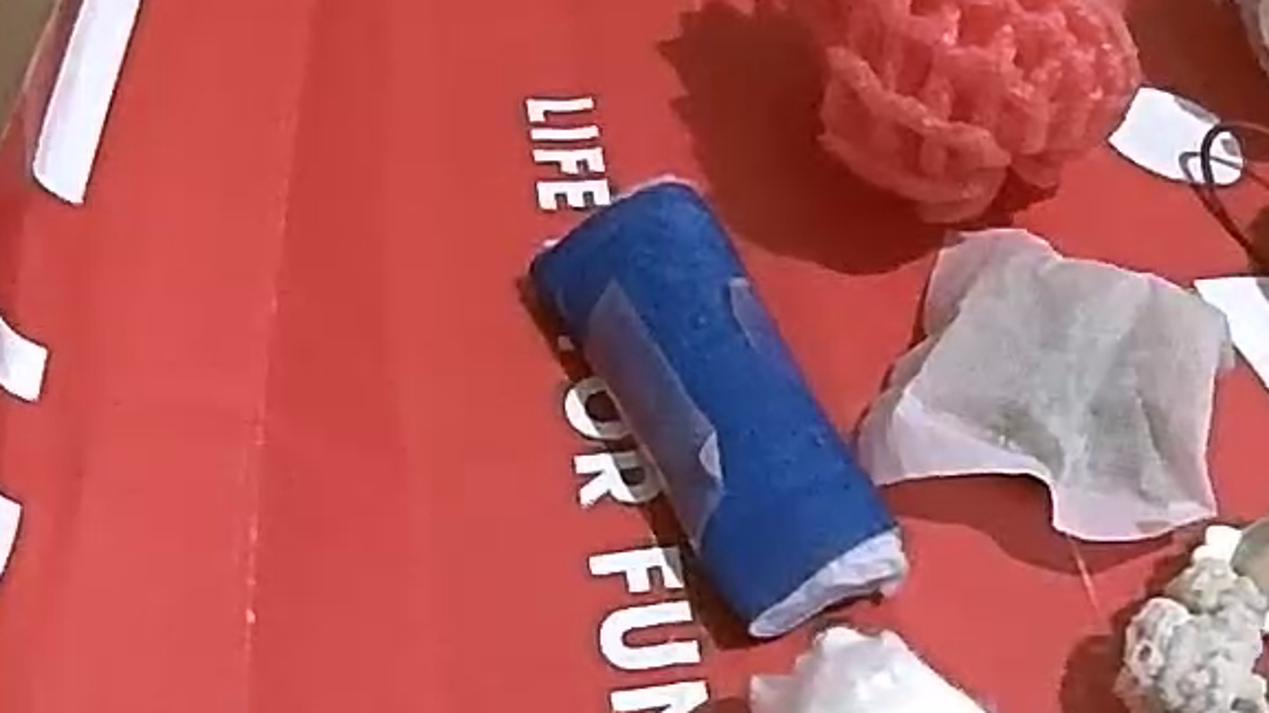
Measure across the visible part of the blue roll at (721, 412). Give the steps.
Actual span ≈ 2.5 cm
Edge pixels: (646, 458), (798, 366)
Span in the image = √((798 - 646)² + (458 - 366)²) = 178 px
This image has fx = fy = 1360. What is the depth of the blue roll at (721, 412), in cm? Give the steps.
Depth = focal length × actual span / span in the image = 1360 × 2.5 / 178 = 19.1 cm
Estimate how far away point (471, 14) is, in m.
0.268
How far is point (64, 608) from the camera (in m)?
0.145
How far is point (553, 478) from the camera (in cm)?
19.4
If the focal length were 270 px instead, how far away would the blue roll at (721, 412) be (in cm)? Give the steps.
Depth = focal length × actual span / span in the image = 270 × 2.5 / 178 = 3.8 cm
